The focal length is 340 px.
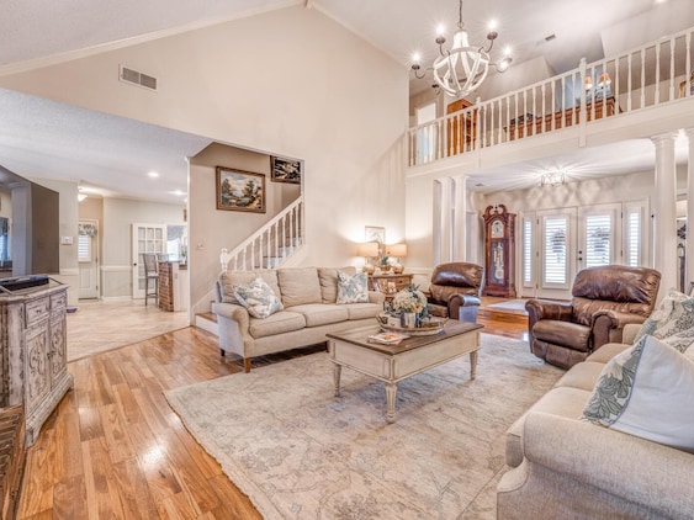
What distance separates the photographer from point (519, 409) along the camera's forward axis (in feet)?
7.82

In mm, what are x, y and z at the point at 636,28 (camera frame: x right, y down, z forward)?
(4914, -3915, 5535)

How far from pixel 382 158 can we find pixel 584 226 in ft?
14.5

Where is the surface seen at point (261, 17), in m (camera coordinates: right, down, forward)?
(-1.21, -3.48, 4.99)

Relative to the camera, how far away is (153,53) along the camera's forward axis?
13.3ft

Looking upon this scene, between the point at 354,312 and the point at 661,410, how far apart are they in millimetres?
3324

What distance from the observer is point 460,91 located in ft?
11.7

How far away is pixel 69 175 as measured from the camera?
21.0 ft

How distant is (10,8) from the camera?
2496 mm

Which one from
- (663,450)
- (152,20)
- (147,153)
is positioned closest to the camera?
(663,450)

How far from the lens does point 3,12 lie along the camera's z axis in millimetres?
2509

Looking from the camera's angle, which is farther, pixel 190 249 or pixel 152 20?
pixel 190 249

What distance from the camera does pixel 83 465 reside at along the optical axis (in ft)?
6.33

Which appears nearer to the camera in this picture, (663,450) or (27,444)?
(663,450)

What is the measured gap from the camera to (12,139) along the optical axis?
4.55 meters

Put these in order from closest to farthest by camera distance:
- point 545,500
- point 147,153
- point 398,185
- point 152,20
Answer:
point 545,500 < point 152,20 < point 147,153 < point 398,185

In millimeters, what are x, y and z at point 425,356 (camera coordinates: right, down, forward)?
(589, 714, 2501)

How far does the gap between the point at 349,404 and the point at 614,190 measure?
699cm

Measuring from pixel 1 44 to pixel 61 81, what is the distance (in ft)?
2.03

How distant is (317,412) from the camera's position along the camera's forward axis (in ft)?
7.99

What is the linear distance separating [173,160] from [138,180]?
1.83 m

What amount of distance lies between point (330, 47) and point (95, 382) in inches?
229
